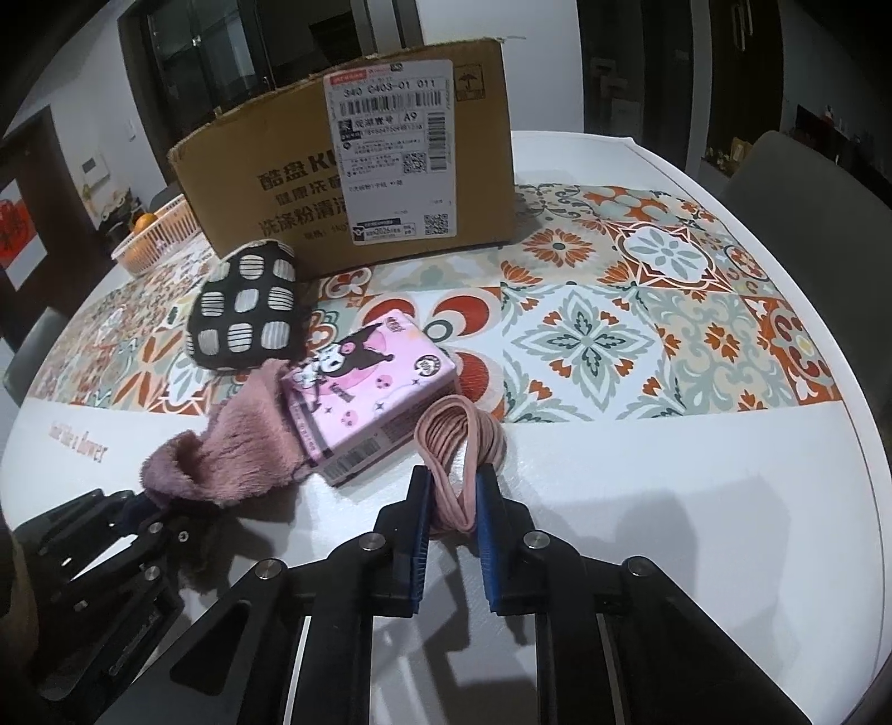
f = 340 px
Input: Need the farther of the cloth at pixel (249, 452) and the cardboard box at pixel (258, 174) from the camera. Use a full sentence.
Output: For the cloth at pixel (249, 452) versus the cardboard box at pixel (258, 174), the deeper object is the cardboard box.
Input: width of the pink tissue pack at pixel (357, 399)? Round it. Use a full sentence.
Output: Side to side, the width of the pink tissue pack at pixel (357, 399) is about 3 inches.
